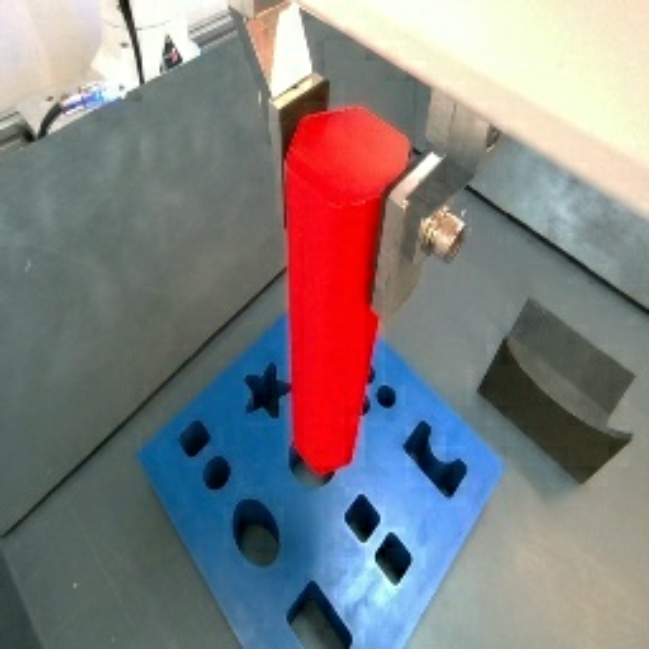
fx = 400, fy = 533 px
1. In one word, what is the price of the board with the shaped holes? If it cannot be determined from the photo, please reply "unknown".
Unknown
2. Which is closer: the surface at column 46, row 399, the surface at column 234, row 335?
surface at column 46, row 399
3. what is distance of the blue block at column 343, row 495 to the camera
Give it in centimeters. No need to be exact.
33
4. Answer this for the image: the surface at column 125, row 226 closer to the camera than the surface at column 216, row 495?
Nope
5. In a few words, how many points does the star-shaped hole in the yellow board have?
The board is blue; five points.
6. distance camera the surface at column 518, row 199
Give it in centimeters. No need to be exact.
57
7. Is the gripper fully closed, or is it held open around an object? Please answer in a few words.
Held open around an object.
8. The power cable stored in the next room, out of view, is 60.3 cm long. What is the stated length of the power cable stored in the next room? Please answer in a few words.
60.3 cm
